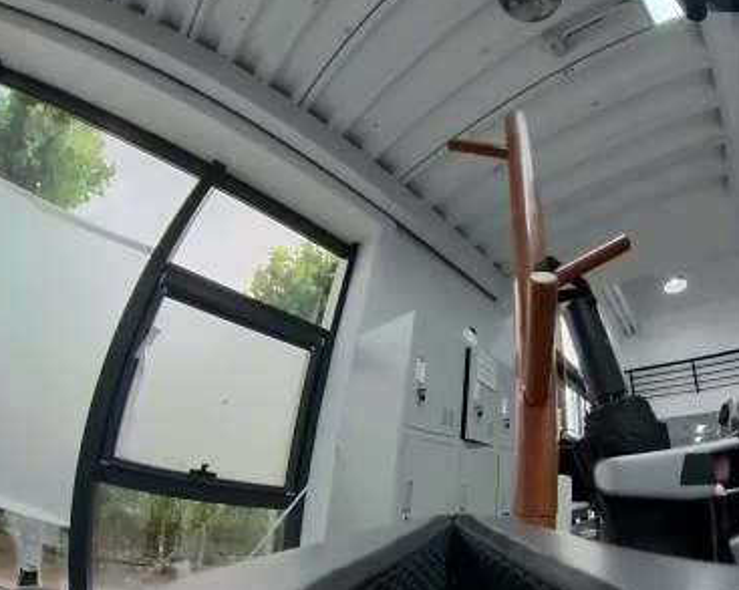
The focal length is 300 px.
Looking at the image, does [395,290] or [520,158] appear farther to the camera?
[395,290]

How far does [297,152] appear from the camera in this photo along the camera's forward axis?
5.629 feet

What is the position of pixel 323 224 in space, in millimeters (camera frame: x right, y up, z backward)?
(-294, 443, -2010)

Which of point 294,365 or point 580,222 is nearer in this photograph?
point 294,365

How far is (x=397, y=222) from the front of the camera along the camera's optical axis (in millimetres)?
2053

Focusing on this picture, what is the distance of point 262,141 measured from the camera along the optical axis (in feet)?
5.25

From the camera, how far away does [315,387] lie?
5.174 feet

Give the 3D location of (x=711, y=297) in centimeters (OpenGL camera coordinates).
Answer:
(744.9, 49.8, -417.7)

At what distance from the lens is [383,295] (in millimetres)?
1760

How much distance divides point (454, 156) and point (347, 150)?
2.009 feet

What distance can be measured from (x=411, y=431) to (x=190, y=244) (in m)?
1.40

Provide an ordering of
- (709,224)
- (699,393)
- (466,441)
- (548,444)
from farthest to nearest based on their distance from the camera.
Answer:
1. (699,393)
2. (709,224)
3. (466,441)
4. (548,444)

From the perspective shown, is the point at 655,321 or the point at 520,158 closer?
the point at 520,158

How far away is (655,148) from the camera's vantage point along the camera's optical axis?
124.2 cm

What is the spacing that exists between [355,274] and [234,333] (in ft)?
2.49

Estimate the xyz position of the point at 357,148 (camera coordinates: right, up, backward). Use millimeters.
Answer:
(-98, 884, -1868)

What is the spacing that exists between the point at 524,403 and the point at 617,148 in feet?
6.48

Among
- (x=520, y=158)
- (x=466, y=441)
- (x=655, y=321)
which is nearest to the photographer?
(x=520, y=158)

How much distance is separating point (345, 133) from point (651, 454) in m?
2.02

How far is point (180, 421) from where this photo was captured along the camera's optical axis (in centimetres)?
122.1

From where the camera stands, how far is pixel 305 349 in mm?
1680

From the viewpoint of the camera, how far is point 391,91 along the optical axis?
60.58 inches

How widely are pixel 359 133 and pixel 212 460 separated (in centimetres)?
184.0
